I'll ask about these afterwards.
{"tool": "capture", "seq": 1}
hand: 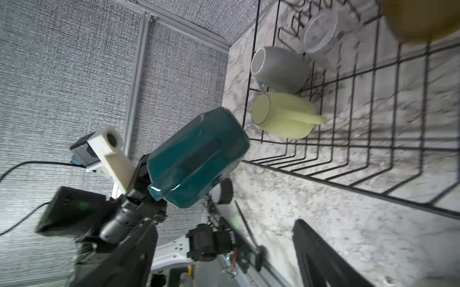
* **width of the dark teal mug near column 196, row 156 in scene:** 7.0 cm
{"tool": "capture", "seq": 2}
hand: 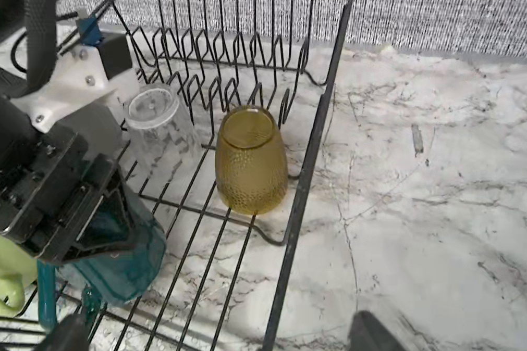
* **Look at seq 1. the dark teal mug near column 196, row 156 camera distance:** 16.2 cm
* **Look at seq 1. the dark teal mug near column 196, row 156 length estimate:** 11.6 cm
